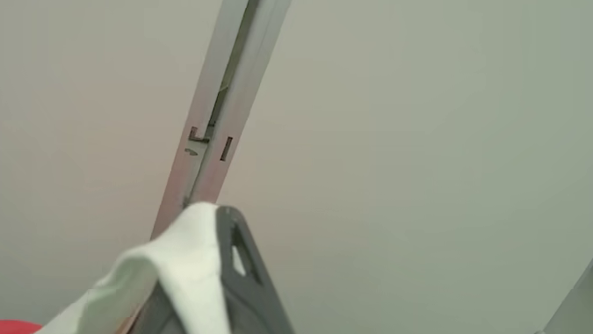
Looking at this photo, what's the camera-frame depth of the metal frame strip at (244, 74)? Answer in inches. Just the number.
22.1
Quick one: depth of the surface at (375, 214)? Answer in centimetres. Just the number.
74.6
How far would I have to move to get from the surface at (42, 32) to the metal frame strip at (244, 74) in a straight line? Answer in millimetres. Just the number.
247
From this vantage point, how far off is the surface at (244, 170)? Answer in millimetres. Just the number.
607
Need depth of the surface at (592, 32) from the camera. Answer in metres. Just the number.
0.818
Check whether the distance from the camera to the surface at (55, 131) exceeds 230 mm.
yep
